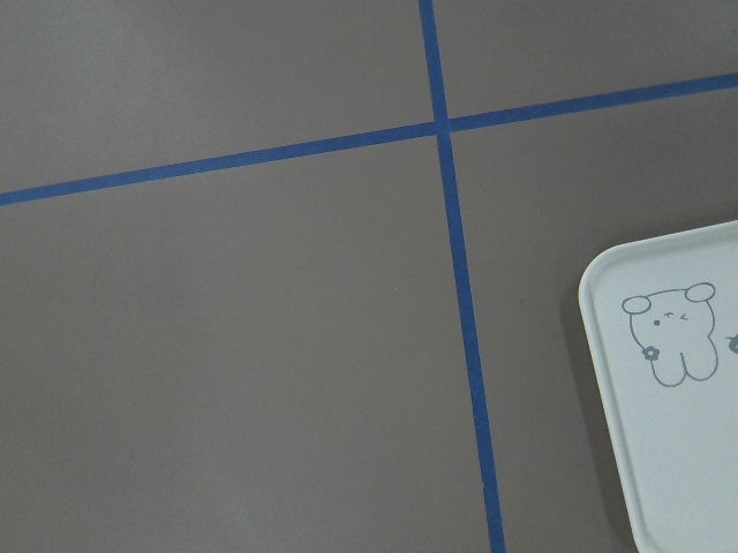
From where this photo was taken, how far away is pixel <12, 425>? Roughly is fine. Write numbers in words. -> four hundred nineteen millimetres
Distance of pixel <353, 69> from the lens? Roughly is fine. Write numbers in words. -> three hundred ninety-eight millimetres
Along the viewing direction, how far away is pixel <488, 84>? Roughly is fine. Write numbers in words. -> three hundred eighty-five millimetres
